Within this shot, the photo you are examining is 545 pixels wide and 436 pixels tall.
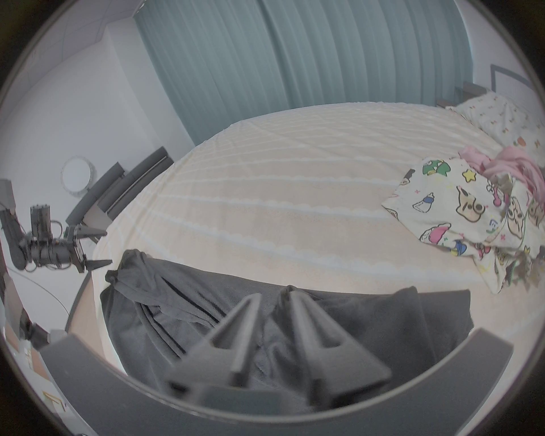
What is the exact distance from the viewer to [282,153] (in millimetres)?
383

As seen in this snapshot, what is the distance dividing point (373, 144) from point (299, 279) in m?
0.361

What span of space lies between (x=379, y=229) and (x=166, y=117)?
8.710 feet

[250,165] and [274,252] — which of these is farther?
[250,165]

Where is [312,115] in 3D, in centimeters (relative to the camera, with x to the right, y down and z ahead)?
(19.6, -50.5, 62.0)

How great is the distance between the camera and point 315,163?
0.986ft

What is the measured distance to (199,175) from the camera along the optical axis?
471 millimetres

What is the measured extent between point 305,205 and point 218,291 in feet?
0.567

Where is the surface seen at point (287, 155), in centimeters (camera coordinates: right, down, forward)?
(4.1, -16.4, 36.4)

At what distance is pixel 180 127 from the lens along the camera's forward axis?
6.012ft

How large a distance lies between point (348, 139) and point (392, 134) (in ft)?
0.453

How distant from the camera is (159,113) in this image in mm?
1487

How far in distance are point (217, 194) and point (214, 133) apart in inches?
80.21

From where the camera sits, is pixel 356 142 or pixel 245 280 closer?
pixel 245 280

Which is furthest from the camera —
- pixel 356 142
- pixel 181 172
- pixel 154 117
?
pixel 154 117

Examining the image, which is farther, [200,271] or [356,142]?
[356,142]

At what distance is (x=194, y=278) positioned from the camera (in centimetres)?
18.2

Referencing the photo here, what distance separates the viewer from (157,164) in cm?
166.3

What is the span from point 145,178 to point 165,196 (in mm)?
1754

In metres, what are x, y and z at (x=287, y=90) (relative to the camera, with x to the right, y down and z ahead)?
(0.144, -1.162, 1.083)

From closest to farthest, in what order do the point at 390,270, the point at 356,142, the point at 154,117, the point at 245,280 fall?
the point at 390,270 < the point at 245,280 < the point at 356,142 < the point at 154,117

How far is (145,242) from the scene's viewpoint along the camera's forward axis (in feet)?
1.002

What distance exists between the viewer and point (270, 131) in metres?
0.580
